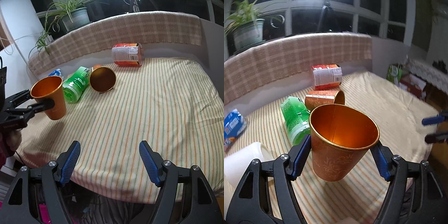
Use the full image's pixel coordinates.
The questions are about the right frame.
range to the green bottle at pixel (295, 118) ... 179 millimetres
camera-nearest of the red-and-white can at pixel (326, 76) and the orange patterned cup at pixel (339, 153) ... the orange patterned cup
distance from the green bottle at pixel (295, 118) to the red-and-white can at pixel (326, 76) ... 189 millimetres
the surface at (410, 156) camera depth ... 175 millimetres
the striped tablecloth at pixel (382, 110) distance from lens ... 286 millimetres
the surface at (316, 193)-the surface at (326, 149) closer to camera ... the surface at (326, 149)
the orange patterned cup at pixel (339, 153)–the striped tablecloth at pixel (382, 110) distance ... 249 millimetres
range to the surface at (257, 81) ... 255 millimetres
